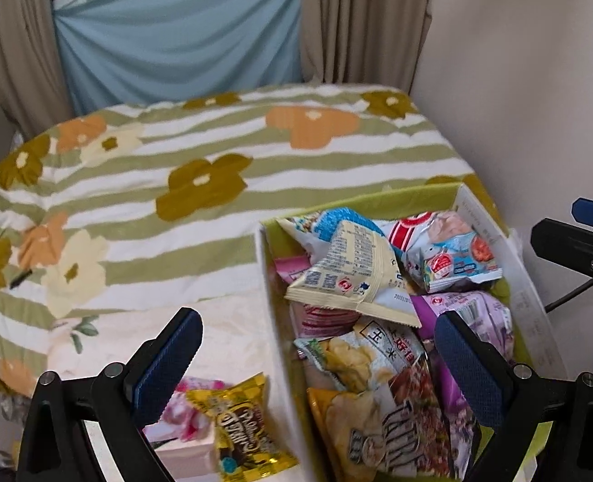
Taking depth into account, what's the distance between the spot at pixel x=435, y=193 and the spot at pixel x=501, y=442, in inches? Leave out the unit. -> 12.5
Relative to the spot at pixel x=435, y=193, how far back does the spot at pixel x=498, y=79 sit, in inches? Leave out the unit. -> 12.8
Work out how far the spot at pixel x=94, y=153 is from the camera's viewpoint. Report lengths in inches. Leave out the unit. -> 31.1
